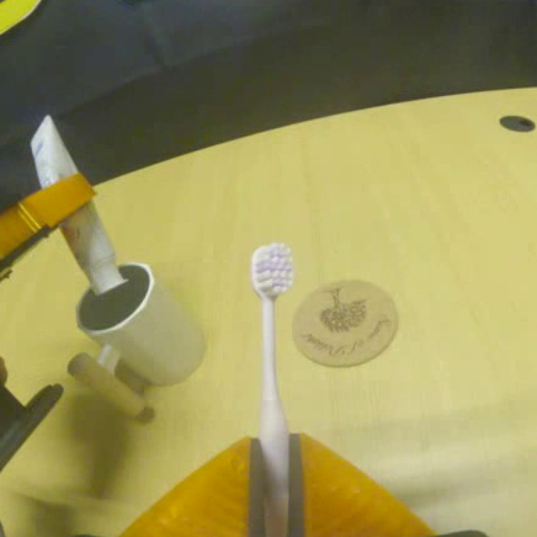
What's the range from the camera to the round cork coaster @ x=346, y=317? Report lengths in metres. approx. 0.339m
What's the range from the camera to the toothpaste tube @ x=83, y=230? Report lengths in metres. approx. 0.251m
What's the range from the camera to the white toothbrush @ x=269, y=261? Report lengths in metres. approx. 0.164m
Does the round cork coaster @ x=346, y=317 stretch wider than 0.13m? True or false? false
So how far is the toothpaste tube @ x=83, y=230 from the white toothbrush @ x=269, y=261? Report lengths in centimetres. approx. 16.0cm
